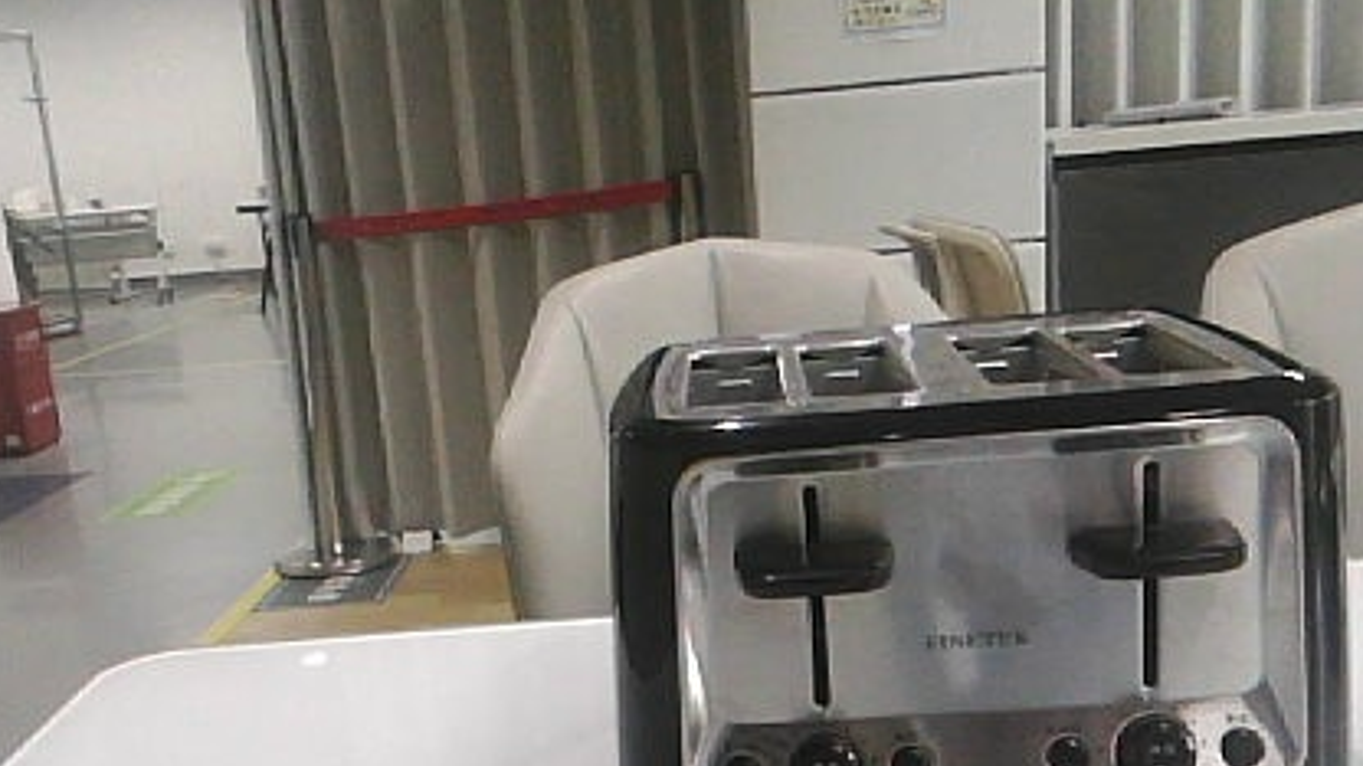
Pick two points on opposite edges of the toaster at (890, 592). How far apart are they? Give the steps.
Actual size ≈ 24.8 cm
Edge pixels: (617, 603), (1341, 574)
Apparent size = √((1341 − 617)² + (603 − 574)²) = 725 px
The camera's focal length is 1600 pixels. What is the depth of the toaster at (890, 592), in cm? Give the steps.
Distance from the camera = focal length × actual size / apparent size = 1600 × 24.8 / 725 = 54.7 cm
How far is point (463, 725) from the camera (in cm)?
78.7
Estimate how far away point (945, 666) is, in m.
0.567
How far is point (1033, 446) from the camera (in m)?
0.542
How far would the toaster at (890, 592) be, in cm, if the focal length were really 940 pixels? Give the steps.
Distance from the camera = focal length × actual size / apparent size = 940 × 24.8 / 725 = 32.2 cm
